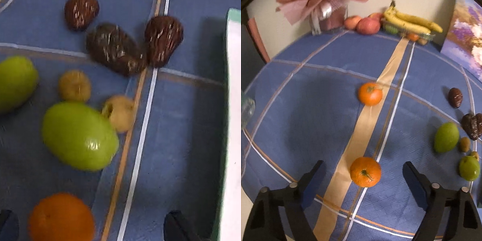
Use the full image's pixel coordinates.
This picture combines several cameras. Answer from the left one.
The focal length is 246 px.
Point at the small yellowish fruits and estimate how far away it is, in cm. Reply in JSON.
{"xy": [75, 84], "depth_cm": 17.1}
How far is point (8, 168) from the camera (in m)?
0.171
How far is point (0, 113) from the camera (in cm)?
18.2
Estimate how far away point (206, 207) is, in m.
0.144
